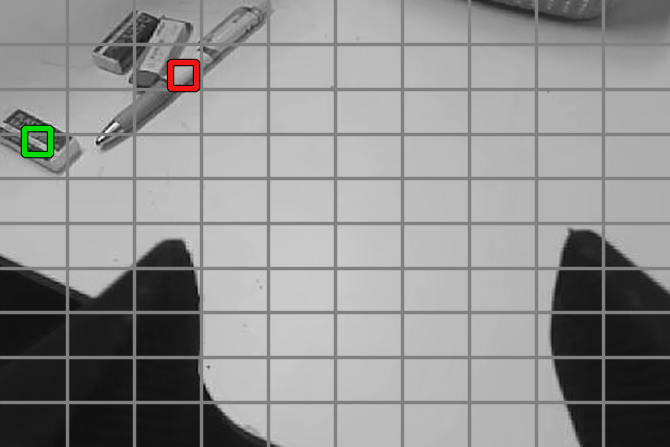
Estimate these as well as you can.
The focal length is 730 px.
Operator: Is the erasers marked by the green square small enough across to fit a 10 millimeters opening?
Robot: No
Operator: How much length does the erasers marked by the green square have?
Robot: ~46 millimeters
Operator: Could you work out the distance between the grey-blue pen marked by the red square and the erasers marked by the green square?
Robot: ~87 millimeters
